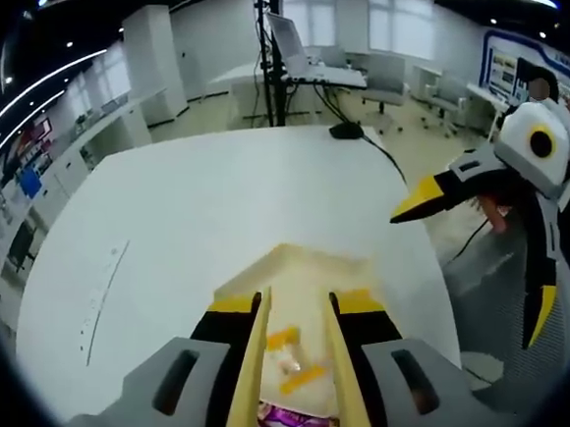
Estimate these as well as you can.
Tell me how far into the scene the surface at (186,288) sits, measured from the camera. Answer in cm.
27.5 cm
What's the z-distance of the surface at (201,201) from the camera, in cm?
40.5 cm
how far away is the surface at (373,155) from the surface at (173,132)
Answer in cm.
333.6 cm
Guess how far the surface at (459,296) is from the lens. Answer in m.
0.215 m
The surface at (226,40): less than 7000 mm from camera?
yes
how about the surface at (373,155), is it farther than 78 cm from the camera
no
